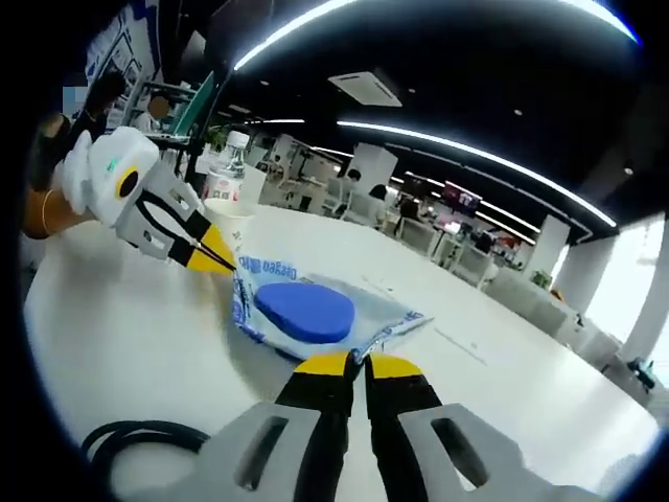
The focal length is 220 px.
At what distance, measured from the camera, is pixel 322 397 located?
0.067 meters

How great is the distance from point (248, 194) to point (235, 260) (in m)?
2.066

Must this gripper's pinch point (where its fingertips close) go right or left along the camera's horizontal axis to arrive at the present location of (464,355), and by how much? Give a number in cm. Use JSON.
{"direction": "right", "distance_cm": 17.0}

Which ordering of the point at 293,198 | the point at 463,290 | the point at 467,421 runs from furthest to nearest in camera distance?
the point at 293,198 → the point at 463,290 → the point at 467,421

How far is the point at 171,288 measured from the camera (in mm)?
184

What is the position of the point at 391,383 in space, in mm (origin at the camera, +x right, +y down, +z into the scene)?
(15, 52, 78)

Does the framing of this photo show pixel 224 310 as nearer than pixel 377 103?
Yes

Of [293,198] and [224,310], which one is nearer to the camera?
[224,310]

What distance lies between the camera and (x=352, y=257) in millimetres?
562

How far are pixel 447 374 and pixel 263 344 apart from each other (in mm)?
229

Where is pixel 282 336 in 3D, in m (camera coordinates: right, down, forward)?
(-0.061, 0.070, 0.176)

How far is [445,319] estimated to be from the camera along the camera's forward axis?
419 millimetres

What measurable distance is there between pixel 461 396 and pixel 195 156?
105.8 cm

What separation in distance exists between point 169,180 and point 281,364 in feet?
0.665

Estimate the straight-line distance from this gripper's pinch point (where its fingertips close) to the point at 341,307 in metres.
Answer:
0.076

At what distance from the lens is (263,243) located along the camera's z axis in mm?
417

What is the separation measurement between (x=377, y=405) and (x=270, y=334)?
0.458ft

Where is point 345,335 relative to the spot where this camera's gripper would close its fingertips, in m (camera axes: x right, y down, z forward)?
(-0.018, 0.010, 0.046)

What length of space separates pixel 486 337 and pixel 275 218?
0.638 meters

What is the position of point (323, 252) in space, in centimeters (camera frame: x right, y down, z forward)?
(-6.9, -0.6, 50.7)

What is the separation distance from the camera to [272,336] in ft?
0.574

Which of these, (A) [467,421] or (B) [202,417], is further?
(B) [202,417]

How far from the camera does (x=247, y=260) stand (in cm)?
22.3

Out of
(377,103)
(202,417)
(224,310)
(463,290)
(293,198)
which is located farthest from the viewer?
(293,198)

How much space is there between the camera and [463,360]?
29.0 centimetres

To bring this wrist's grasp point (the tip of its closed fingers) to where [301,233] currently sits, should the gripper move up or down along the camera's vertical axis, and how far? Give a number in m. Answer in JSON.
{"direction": "up", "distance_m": 0.112}

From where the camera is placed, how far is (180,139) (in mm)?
536
